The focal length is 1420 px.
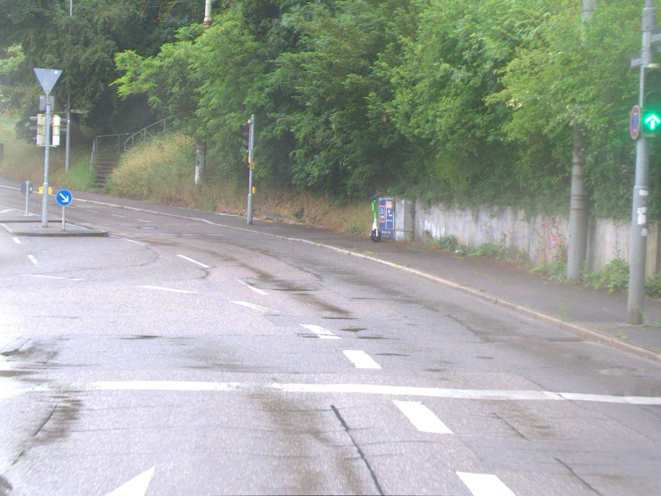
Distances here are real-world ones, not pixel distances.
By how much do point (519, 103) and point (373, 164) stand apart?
54.7ft

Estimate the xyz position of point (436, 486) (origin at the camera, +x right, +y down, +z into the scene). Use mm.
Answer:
(600, 1336, 7990)

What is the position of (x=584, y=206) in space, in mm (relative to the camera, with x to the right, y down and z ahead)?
(4456, -722, 24821)

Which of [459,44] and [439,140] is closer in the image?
[459,44]

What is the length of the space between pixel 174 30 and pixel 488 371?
49210 mm

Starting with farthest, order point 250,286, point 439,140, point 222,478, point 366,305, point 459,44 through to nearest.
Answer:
point 439,140 → point 459,44 → point 250,286 → point 366,305 → point 222,478

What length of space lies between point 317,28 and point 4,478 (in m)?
29.6

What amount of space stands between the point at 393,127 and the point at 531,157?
5.49 metres

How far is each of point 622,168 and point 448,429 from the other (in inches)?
550

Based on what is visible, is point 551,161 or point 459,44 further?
point 459,44

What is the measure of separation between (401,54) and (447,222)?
4.32 metres

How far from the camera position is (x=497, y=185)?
102ft

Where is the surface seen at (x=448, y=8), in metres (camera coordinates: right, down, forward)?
(2.55, -5.14, 30.49)

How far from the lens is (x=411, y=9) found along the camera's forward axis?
32.5 meters

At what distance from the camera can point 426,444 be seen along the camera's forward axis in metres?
9.35

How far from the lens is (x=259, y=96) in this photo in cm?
4337

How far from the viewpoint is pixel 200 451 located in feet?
29.0

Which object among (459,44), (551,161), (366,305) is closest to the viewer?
(366,305)

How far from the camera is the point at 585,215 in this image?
24.8 meters

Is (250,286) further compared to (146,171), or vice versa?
(146,171)

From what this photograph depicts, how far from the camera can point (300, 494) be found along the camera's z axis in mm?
7754

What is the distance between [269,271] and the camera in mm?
26640

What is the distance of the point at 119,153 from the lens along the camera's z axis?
202 ft
